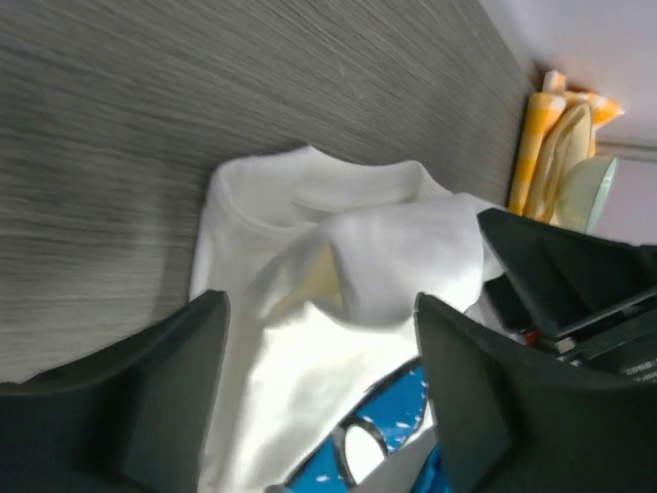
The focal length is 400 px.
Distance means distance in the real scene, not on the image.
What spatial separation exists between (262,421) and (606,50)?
1.534ft

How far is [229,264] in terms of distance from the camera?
0.200m

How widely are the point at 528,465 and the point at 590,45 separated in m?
0.464

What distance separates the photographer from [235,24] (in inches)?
6.68

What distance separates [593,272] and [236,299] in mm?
189

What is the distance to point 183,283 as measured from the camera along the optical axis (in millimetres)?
187

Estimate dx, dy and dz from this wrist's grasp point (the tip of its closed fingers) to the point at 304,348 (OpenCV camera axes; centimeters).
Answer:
(-0.7, 2.4, 2.1)

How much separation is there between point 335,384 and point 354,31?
18.7cm

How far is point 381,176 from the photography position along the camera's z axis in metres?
0.275

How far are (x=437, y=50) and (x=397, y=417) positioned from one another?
0.246 m

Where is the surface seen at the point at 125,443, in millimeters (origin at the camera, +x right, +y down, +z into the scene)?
(-37, 35, 73)

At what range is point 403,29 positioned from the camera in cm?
25.1

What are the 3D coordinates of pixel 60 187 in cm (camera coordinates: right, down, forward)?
(-9.4, -2.1, 14.0)

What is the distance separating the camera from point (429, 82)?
0.288 metres

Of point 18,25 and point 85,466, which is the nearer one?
point 85,466

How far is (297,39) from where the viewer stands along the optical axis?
195 millimetres

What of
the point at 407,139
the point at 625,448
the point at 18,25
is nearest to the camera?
the point at 625,448

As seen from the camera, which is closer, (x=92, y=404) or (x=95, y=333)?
(x=92, y=404)

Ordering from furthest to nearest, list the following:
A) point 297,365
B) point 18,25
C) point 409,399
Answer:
point 409,399 > point 297,365 > point 18,25

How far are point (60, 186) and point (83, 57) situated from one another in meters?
0.045

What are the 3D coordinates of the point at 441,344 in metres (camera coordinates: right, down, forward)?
(0.032, 0.027, 0.115)

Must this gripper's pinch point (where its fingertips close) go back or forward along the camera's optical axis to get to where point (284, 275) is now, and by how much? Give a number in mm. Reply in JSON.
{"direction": "forward", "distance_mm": 19}

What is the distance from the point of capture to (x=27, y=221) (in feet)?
0.444

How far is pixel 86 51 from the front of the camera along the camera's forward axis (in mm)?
134

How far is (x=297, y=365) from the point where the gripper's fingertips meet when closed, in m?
0.040

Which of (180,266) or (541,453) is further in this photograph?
(180,266)

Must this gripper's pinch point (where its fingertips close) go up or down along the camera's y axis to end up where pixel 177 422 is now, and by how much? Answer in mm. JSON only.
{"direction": "down", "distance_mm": 24}
